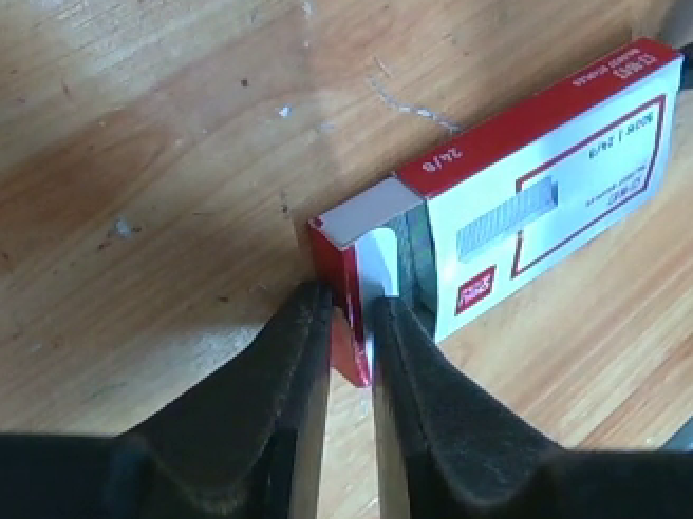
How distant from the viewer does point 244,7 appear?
11.0 cm

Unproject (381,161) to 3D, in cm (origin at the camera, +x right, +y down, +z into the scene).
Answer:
(0.6, -1.7, 14.4)

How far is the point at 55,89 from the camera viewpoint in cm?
9.9

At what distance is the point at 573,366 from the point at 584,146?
0.341 feet

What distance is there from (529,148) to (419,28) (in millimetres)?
32

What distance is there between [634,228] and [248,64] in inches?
5.64

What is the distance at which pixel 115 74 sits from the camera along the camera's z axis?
4.06 inches

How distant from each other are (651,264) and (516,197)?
0.107 meters

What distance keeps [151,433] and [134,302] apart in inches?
1.77

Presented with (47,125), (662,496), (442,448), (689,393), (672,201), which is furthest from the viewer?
(689,393)

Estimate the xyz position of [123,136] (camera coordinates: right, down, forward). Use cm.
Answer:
(-3.0, -1.6, 10.9)

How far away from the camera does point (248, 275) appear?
138 millimetres

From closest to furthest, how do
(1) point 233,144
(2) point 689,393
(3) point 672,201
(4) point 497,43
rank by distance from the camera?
(1) point 233,144
(4) point 497,43
(3) point 672,201
(2) point 689,393

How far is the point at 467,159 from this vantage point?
0.147 m

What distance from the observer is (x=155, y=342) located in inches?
5.23

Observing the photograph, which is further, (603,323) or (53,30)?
(603,323)

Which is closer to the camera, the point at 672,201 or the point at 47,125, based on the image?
the point at 47,125

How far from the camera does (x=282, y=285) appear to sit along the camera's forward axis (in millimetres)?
145

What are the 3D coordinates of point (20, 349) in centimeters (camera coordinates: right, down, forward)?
(-4.6, 1.2, 11.7)

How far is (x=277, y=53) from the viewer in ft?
0.385

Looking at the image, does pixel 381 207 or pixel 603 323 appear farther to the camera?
pixel 603 323

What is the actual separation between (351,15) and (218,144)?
0.028 metres

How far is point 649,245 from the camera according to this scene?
0.771 ft
